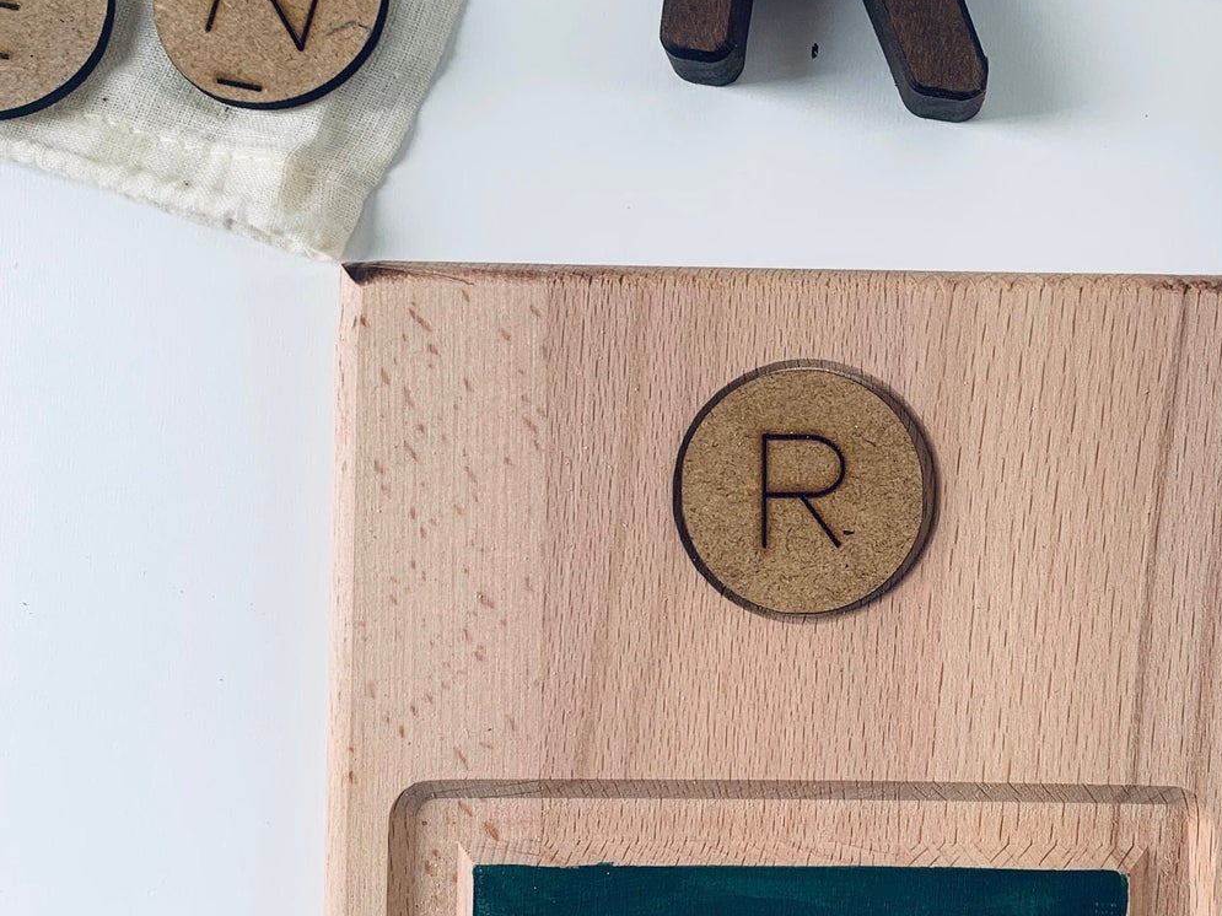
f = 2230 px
For the cork letter disc at (x=803, y=490), the width is 1.7 inches.
The cork letter disc at (x=803, y=490) lies at roughly 14.6 inches from the camera.
